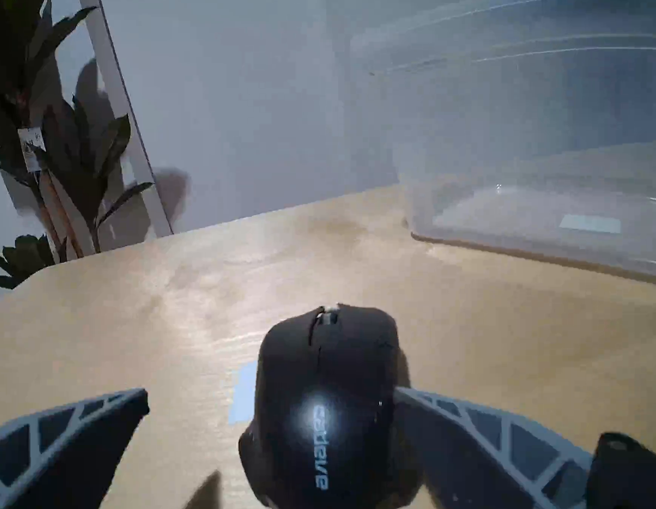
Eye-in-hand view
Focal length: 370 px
Question: Is the mouse near [323, 421] nearer to the point the photo was taken from than the surface at [161, 245]? Answer yes or no.
Answer: Yes

Question: Estimate depth: the surface at [308, 420]. I need it in cm. Digits only.
Answer: 11.2

Question: From the camera, how far is the surface at [79, 371] in cm? Digits only.
Answer: 21.7

Question: 50 centimeters: is the surface at [151, 280] farther than that from the camera? Answer yes or no.
Answer: No

Question: Distance of the surface at [606, 246] from the lens in cm? Digits only.
Answer: 21.7

